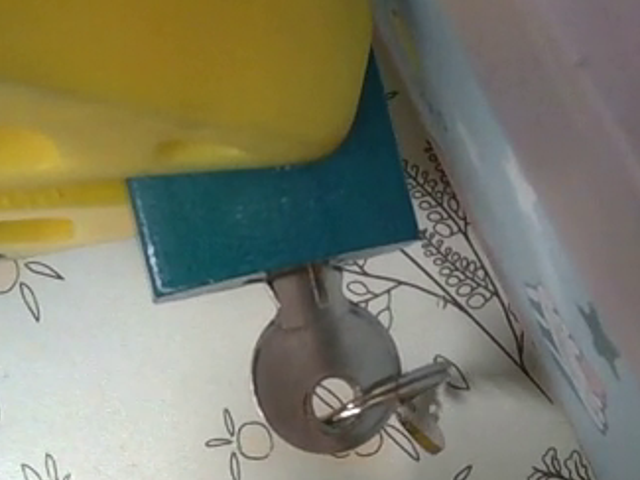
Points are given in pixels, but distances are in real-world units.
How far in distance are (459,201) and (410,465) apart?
3.9cm

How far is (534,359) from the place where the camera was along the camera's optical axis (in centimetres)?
10.7

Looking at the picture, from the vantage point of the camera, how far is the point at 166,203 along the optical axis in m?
0.063

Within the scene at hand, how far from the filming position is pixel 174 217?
0.063 metres

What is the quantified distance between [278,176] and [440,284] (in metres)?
0.054

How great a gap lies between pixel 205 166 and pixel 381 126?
1.6cm

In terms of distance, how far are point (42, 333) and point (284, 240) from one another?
7.4cm

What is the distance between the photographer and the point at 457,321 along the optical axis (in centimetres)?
11.1

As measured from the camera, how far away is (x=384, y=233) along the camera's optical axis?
2.64 inches

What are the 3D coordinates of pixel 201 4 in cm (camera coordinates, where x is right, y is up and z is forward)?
(-0.7, 1.5, 5.1)

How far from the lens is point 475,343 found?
4.31 inches

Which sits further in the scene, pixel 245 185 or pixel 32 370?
pixel 32 370

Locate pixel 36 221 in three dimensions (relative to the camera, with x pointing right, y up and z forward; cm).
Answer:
(-2.7, 0.2, 7.6)

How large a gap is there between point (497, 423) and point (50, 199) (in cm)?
6.9

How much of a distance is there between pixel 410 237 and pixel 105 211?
27 millimetres

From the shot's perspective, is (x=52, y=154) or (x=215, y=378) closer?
(x=52, y=154)

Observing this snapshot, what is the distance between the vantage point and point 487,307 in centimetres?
11.1

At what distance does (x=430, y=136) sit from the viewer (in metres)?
0.114

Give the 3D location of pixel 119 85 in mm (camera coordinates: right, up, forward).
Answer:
(-11, 9, 46)

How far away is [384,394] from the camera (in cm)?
10.8

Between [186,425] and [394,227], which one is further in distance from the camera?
[186,425]
